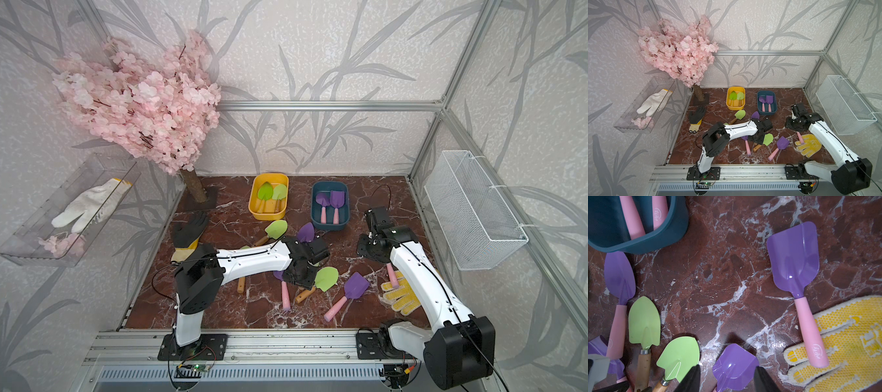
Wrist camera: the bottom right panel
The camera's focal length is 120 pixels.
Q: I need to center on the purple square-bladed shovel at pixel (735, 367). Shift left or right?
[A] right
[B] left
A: A
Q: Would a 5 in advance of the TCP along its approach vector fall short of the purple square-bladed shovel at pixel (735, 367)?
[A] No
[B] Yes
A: A
